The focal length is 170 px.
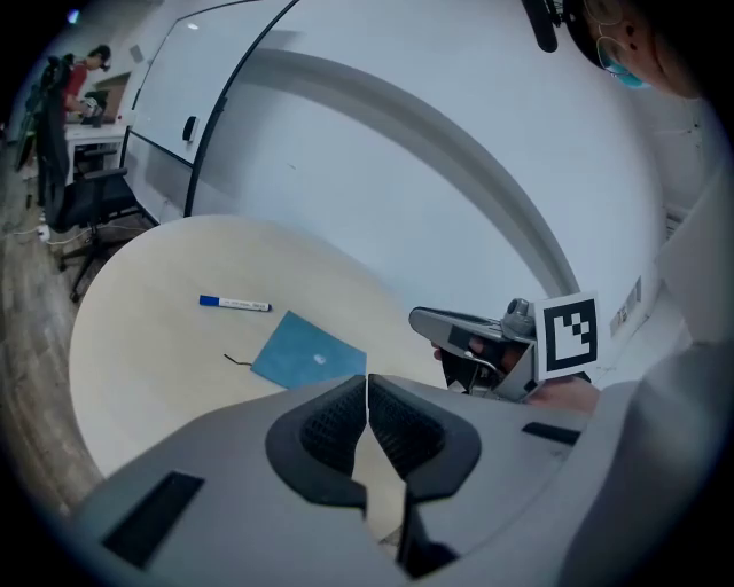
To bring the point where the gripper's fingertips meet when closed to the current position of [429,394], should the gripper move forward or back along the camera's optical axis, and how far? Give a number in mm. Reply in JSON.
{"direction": "back", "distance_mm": 35}

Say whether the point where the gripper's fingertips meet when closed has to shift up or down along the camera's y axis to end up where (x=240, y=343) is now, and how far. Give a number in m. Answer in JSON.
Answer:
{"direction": "down", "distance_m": 0.042}

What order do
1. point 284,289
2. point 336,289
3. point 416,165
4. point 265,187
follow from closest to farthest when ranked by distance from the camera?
point 284,289, point 336,289, point 416,165, point 265,187

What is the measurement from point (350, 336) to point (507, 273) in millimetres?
981

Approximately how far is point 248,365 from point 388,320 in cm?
47.2

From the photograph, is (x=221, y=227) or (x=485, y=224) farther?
(x=485, y=224)

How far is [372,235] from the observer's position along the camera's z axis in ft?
2.846

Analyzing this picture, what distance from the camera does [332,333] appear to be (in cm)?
43.1

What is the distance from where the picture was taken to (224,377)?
0.214 meters

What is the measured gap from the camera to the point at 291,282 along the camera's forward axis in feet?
1.601

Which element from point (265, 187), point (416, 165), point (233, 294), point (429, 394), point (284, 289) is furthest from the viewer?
point (265, 187)

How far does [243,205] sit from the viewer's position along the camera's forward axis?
86.2 cm

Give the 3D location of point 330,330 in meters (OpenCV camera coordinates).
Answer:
(-0.093, 0.099, 0.434)

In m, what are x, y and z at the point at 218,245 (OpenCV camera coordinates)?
(-0.438, -0.137, 0.410)

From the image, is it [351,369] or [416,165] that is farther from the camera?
[416,165]

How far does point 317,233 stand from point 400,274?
511 millimetres

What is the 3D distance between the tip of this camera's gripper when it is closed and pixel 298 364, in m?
0.266

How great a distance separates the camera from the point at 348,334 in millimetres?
458

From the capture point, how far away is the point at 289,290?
1.500 ft

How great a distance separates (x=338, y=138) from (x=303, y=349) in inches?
36.49

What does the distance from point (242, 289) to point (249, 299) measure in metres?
0.037

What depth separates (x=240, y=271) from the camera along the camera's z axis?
39.8 cm

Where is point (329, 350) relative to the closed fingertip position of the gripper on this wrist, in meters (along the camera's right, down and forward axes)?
(-0.094, 0.081, 0.274)

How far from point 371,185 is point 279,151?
54.0 centimetres

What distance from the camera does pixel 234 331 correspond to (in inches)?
11.05

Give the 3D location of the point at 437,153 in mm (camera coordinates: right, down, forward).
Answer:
(331, -656, 651)

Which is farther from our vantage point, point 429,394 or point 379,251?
point 379,251
